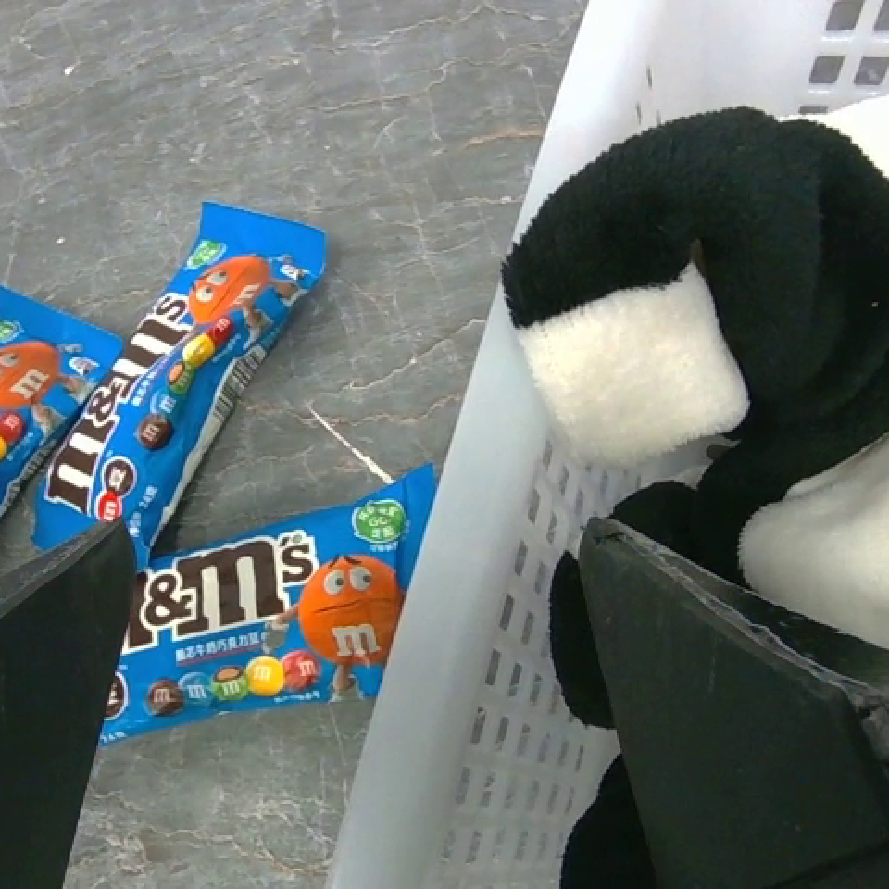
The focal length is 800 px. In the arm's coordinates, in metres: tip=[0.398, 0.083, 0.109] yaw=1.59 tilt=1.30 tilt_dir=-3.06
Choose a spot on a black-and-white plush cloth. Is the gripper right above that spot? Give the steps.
Black-and-white plush cloth: at (860, 371)
Spot straight below the gripper: (431, 631)
Gap right in the image ~ 0.096 m
Gap up in the image ~ 0.029 m
Image right, in the arm's axes = (cos(yaw), sin(yaw)) = (cos(1.59), sin(1.59)) = (-0.019, 1.000)
Image up, in the arm's axes = (-sin(yaw), cos(yaw)) = (-1.000, -0.019)
Move = gap right * image right + gap up * image up = 0.096 * (-0.019, 1.000) + 0.029 * (-1.000, -0.019) = (-0.031, 0.095) m
New position = tip + move = (0.398, 0.083) + (-0.031, 0.095) = (0.367, 0.178) m
Length of the move = sqrt((-0.031)**2 + 0.095**2) = 0.100 m
Lined up (within 0.02 m)? 0.100 >= 0.02, so no
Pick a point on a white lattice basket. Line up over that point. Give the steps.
White lattice basket: at (506, 556)
Spot straight below the gripper: (431, 631)
Gap right in the image ~ 0.028 m
Gap up in the image ~ -0.006 m (as if seen from straight overhead; perspective puts the point's pixel above the landing spot)
Image right, in the arm's axes = (cos(yaw), sin(yaw)) = (cos(1.59), sin(1.59)) = (-0.019, 1.000)
Image up, in the arm's axes = (-sin(yaw), cos(yaw)) = (-1.000, -0.019)
Move = gap right * image right + gap up * image up = 0.028 * (-0.019, 1.000) + (-0.006) * (-1.000, -0.019) = (0.005, 0.028) m
New position = tip + move = (0.398, 0.083) + (0.005, 0.028) = (0.403, 0.111) m
Length of the move = sqrt(0.005**2 + 0.028**2) = 0.028 m
Lined up before moving (within 0.02 m)? 0.028 >= 0.02, so no
